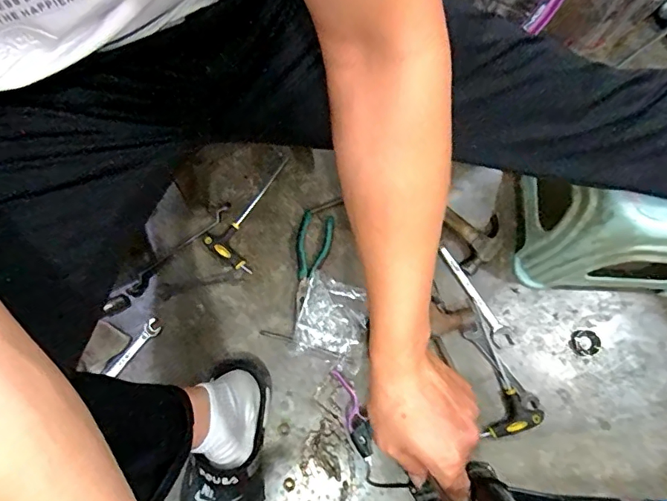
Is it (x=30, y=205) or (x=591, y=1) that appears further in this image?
(x=591, y=1)

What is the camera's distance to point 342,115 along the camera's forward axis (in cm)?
34.0

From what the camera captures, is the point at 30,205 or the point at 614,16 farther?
the point at 614,16

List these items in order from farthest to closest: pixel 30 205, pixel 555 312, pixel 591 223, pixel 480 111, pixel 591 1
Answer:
pixel 555 312 → pixel 591 1 → pixel 591 223 → pixel 480 111 → pixel 30 205

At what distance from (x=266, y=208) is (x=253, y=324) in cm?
19.5

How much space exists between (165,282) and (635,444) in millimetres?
780

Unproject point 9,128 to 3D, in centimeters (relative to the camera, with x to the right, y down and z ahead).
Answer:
(-23.9, -9.0, 34.2)

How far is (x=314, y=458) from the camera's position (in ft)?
2.373

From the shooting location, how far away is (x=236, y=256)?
2.560 ft

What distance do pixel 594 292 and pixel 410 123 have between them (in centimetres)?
64.0

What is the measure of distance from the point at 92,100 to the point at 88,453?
270 millimetres

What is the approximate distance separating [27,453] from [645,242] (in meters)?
0.680

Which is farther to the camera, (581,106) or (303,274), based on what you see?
(303,274)

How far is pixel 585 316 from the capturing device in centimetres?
79.7

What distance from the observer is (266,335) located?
764 mm

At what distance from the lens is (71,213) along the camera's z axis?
0.376 m

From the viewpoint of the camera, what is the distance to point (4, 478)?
0.262m

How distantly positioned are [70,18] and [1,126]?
10.5 cm

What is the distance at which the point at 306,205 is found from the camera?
2.663 feet

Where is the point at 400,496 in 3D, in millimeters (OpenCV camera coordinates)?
(101, 374, 728)

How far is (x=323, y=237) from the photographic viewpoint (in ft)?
2.602

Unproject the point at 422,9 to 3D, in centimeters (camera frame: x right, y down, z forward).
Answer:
(5.2, -14.2, 28.7)

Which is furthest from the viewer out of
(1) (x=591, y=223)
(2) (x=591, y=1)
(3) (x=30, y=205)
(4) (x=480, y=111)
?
(2) (x=591, y=1)
